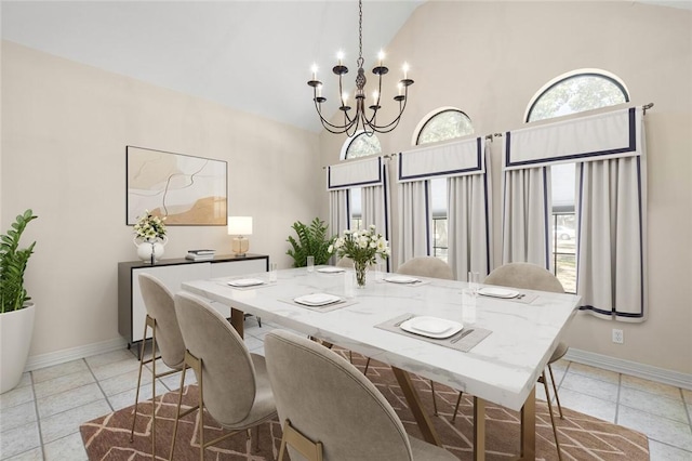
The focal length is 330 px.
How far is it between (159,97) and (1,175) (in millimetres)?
1532

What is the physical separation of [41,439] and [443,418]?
2368 millimetres

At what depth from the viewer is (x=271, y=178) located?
464cm

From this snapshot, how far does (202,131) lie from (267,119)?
99 centimetres

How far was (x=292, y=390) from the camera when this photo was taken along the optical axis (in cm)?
82

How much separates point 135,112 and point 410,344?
12.0 ft

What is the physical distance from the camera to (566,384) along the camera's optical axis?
253 centimetres

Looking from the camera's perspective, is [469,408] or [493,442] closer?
[493,442]

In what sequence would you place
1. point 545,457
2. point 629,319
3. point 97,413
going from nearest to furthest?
point 545,457 → point 97,413 → point 629,319

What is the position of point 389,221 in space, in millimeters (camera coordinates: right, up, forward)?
(571, 120, 4262)

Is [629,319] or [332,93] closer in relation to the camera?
[629,319]

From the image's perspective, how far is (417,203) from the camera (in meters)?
3.96

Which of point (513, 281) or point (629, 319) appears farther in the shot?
point (629, 319)

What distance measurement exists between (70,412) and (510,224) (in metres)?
3.82

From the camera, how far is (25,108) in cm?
277

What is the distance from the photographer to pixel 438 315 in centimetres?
142

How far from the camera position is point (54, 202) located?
2898mm

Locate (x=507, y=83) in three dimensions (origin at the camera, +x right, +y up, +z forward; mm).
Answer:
(1643, 1489, 3322)

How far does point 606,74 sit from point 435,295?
8.86 feet

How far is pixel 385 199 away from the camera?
4285 mm

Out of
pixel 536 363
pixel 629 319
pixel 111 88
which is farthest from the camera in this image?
pixel 111 88

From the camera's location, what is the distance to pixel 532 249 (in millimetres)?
3102

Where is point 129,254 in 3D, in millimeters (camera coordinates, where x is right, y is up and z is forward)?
(-2215, -249, 3340)
